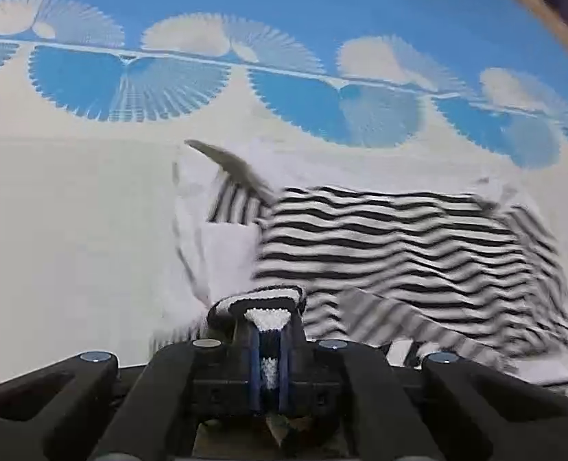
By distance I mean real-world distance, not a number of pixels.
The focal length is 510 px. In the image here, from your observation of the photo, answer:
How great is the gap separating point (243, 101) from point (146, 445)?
1.962 ft

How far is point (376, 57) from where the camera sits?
805 millimetres

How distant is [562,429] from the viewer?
2.62 inches

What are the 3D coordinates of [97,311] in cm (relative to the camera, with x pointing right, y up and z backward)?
(-15.1, -6.7, -39.2)

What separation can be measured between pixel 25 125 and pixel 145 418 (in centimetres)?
52.2

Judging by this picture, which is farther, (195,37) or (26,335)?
(195,37)

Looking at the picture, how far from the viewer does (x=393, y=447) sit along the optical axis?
2.69 inches

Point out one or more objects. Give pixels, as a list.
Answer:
- black-and-white striped garment (409, 251)

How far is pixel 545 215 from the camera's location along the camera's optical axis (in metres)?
0.637

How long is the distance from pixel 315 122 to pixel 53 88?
33.2cm

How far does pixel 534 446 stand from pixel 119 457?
2.33 inches

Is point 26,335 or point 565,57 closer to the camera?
point 26,335

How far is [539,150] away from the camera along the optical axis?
0.756 m

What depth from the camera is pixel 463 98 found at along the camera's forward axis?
797 mm

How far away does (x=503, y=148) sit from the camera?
723 millimetres

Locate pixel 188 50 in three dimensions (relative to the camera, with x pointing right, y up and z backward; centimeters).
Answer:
(-13.4, 25.3, -67.6)

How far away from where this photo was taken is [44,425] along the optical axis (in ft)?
0.225

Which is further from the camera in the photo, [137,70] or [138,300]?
[137,70]
